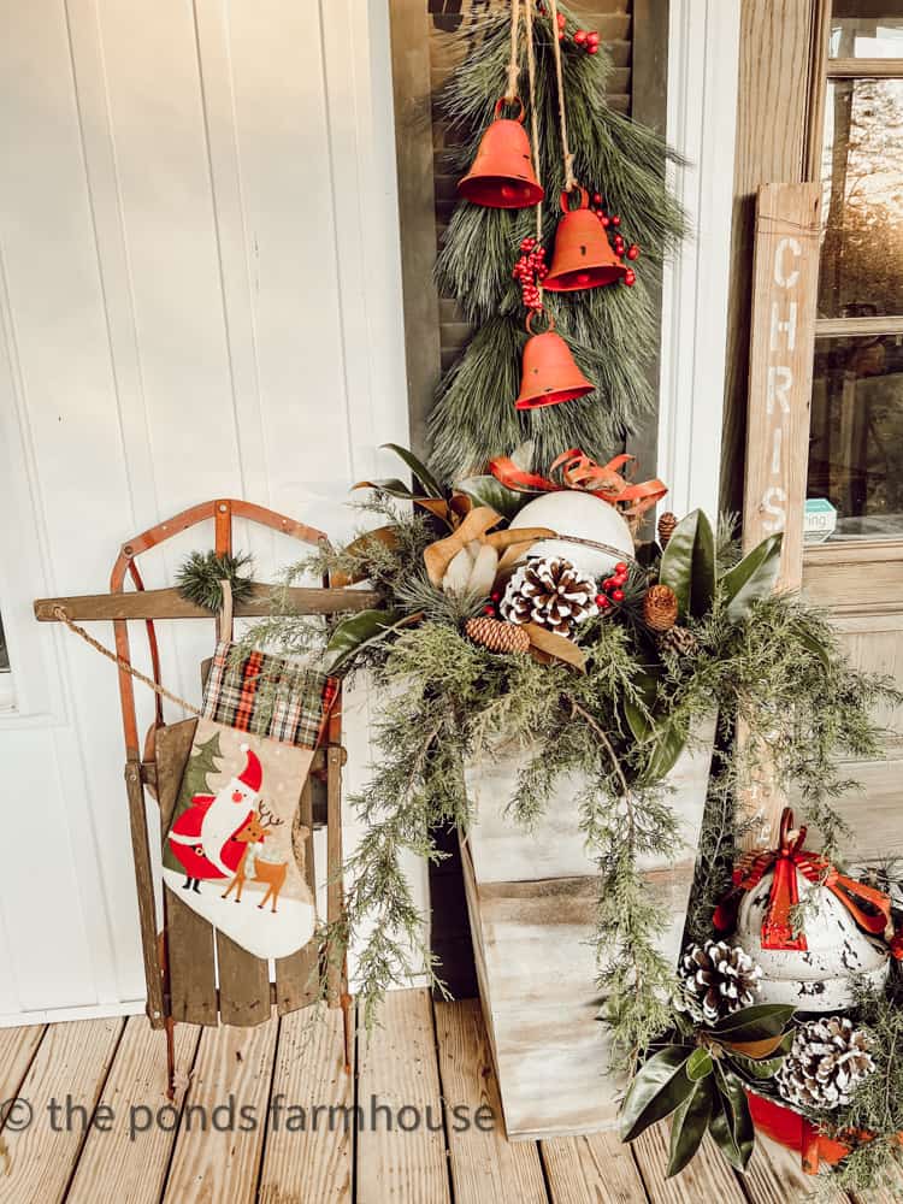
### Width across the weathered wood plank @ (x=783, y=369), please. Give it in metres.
That'd be about 0.10 meters.

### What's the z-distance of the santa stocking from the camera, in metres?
Its depth is about 1.84 meters.

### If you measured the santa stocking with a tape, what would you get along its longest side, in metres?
My estimate is 0.46 meters.

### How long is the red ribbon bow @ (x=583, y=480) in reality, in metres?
Around 0.27 meters long.

